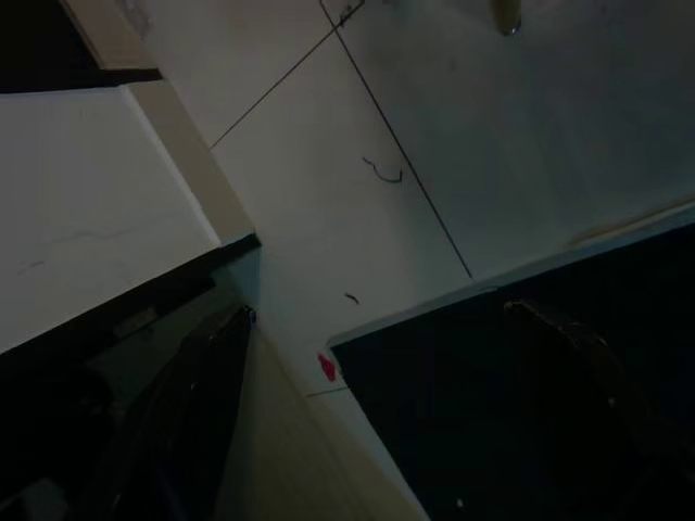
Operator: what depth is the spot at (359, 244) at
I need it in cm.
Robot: 80.3 centimeters
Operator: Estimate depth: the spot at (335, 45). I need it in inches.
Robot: 27.0 inches
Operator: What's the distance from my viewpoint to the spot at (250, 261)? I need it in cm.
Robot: 97.0 centimeters
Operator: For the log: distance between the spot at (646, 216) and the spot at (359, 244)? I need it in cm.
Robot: 43.7 centimeters
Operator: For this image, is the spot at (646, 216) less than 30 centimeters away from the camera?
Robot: No
